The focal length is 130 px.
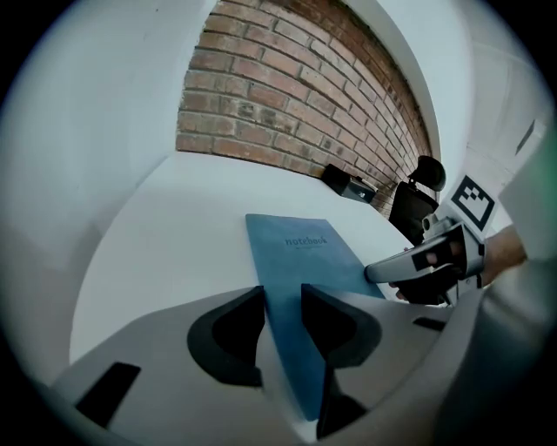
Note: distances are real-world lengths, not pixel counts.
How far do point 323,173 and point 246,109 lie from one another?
391mm

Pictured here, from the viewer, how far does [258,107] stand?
0.310 metres

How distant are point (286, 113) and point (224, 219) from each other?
39.0 cm

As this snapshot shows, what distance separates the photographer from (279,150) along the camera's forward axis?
0.420 meters

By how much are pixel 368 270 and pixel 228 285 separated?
0.498 ft

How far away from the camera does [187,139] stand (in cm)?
29.4

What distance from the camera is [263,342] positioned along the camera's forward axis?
8.3 cm

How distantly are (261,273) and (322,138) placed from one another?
515 mm

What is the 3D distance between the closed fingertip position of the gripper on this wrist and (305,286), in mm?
16

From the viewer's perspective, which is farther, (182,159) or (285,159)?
(285,159)

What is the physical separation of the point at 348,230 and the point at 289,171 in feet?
1.044

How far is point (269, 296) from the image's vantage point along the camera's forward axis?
10.6cm

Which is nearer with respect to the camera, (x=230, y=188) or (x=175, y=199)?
(x=175, y=199)

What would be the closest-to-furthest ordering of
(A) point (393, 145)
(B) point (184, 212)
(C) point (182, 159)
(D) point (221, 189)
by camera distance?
(B) point (184, 212)
(D) point (221, 189)
(C) point (182, 159)
(A) point (393, 145)

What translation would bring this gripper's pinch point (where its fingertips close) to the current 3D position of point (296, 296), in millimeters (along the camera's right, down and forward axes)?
(6, 14, -2)

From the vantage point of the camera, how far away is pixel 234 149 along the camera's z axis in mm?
366

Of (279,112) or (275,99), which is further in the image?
(279,112)

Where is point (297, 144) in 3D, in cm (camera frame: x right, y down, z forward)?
(5.7, -27.4, 42.6)

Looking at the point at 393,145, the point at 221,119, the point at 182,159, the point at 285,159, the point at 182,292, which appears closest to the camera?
the point at 182,292

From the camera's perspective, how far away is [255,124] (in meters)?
0.339

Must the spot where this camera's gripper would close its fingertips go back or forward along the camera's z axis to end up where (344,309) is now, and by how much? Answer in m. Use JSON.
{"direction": "back", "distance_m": 0.053}

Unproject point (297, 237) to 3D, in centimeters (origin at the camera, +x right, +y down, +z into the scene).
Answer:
(1.9, 1.8, 14.9)

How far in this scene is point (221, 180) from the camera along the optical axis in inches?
9.67

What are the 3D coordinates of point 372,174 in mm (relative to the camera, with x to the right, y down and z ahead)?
(543, -280, 673)

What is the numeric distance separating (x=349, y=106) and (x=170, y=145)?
617mm

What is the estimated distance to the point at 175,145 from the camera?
0.943ft

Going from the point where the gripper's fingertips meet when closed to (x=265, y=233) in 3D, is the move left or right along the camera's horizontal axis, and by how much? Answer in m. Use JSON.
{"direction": "left", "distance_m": 0.024}
